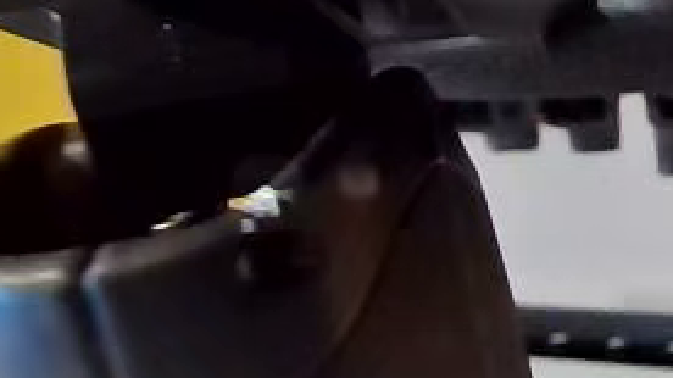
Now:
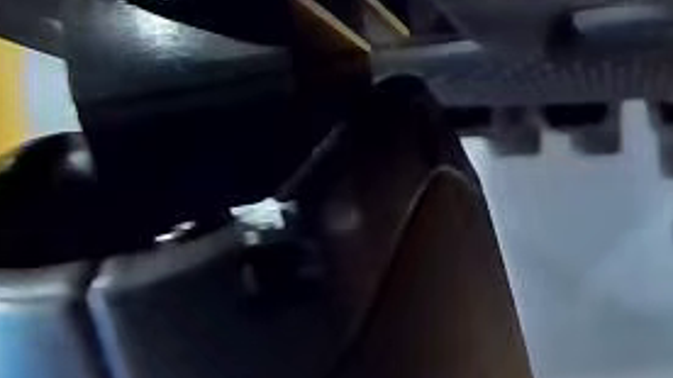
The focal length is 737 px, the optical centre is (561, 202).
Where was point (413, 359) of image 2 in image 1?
on the gripper
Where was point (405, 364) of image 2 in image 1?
on the gripper
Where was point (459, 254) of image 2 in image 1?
on the gripper
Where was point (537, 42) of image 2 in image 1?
on the gripper
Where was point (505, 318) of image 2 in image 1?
on the gripper
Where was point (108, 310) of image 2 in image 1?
on the gripper
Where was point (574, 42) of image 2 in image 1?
on the gripper
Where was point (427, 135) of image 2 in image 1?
on the gripper
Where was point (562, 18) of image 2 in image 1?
on the gripper
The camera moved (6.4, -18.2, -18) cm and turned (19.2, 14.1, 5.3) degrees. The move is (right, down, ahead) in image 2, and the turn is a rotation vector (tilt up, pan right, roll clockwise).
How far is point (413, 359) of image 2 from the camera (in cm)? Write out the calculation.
Match in image 1: it moves with the camera, so can't triangulate
Depth by eye ≈ 6.2 cm
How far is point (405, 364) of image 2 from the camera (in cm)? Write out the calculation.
Match in image 1: it moves with the camera, so can't triangulate
Depth by eye ≈ 6.1 cm
